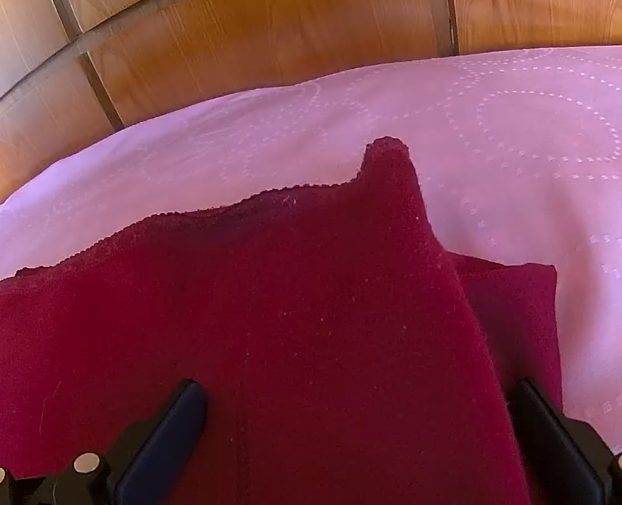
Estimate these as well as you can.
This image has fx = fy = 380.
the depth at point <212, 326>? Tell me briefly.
Close to 129 mm.
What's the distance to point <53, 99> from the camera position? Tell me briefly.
Approximately 374 mm.
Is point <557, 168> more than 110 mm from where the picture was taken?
yes
